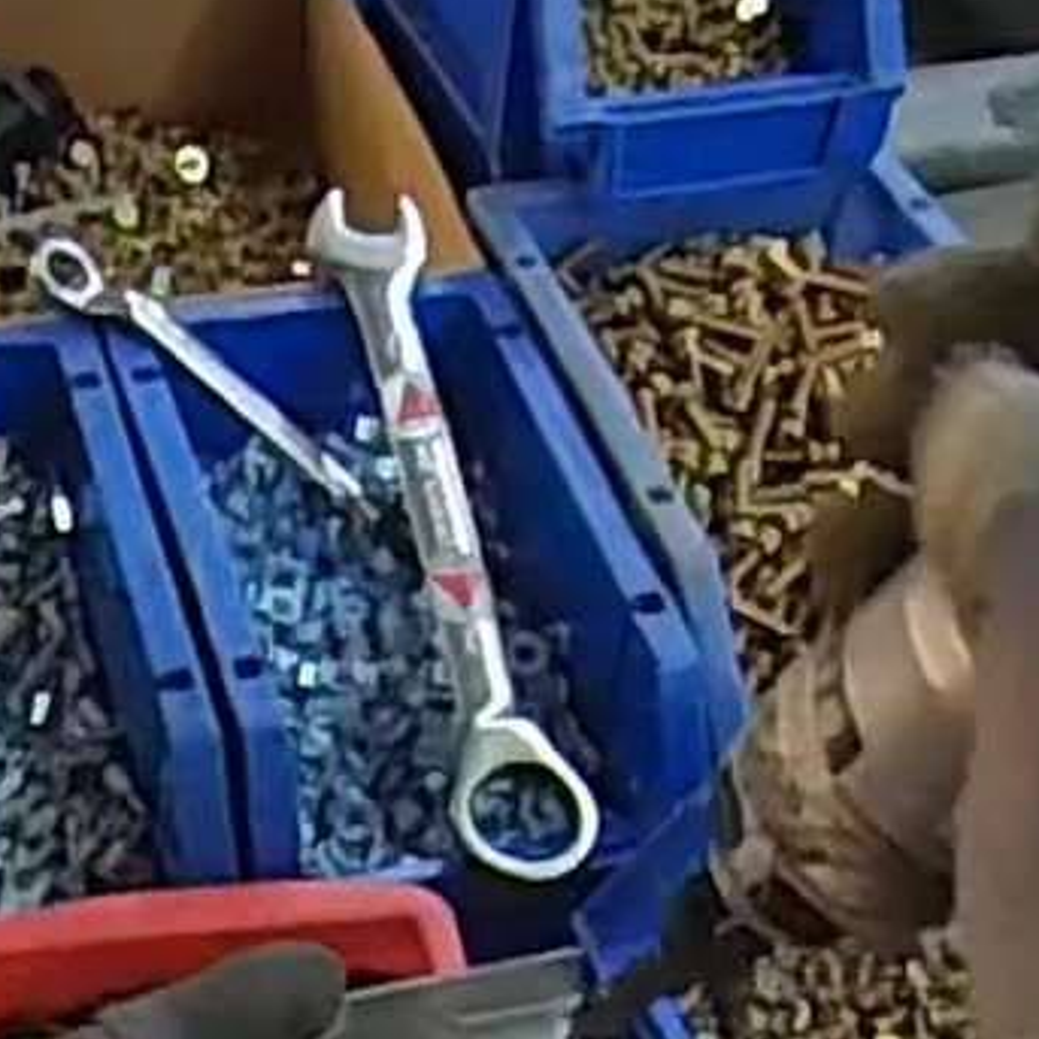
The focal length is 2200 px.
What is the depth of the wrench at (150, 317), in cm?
52.4
